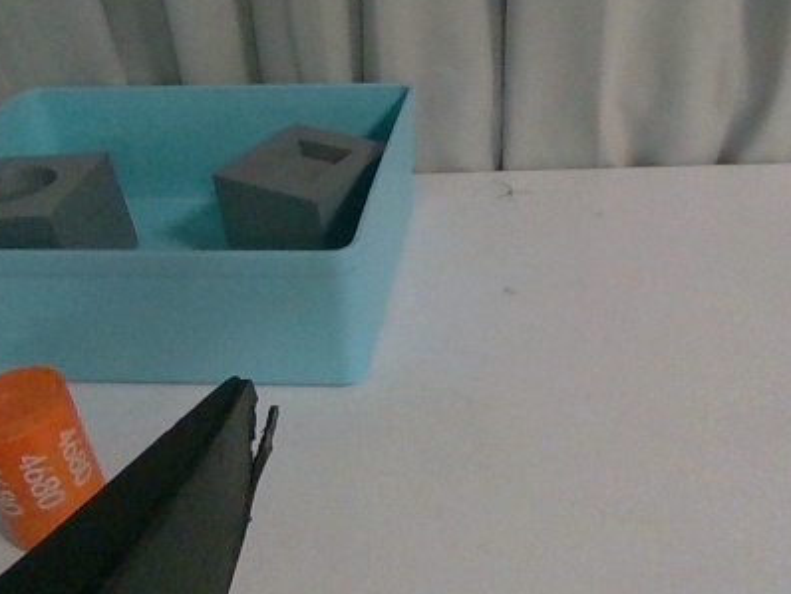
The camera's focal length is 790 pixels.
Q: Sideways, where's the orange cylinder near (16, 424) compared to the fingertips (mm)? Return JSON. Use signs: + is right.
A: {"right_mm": -214}
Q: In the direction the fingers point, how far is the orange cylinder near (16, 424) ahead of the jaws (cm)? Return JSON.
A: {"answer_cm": 17.6}
